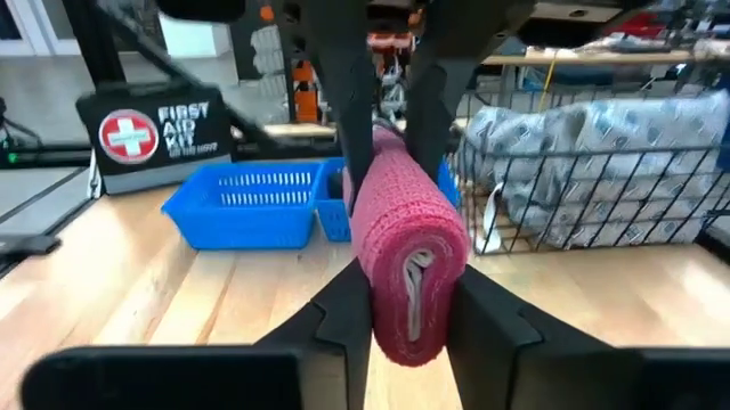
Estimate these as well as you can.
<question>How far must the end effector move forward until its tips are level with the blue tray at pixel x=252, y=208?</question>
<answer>237mm</answer>
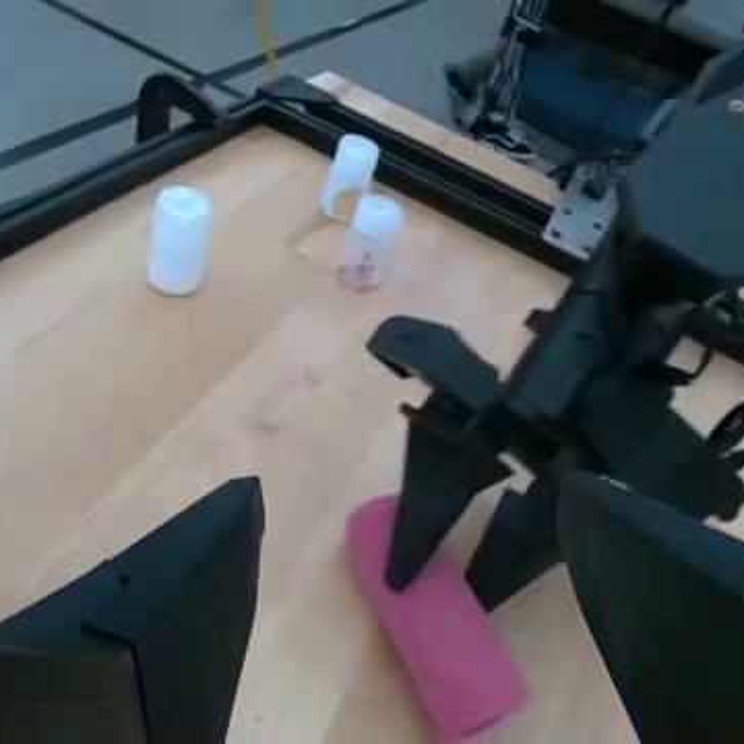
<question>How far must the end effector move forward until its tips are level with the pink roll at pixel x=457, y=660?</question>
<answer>127mm</answer>
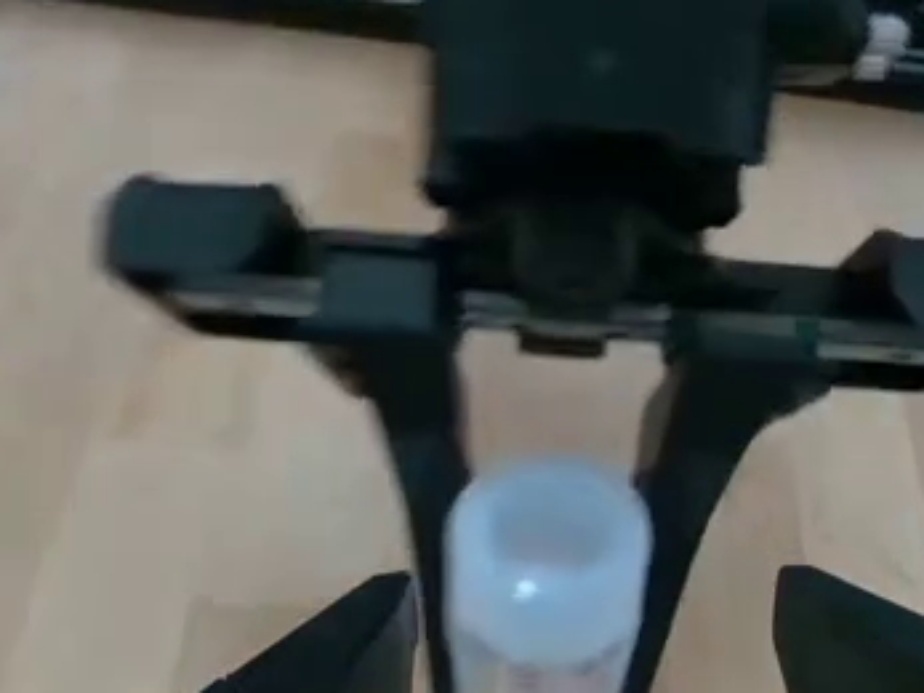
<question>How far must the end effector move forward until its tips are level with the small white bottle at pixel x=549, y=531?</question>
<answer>35mm</answer>
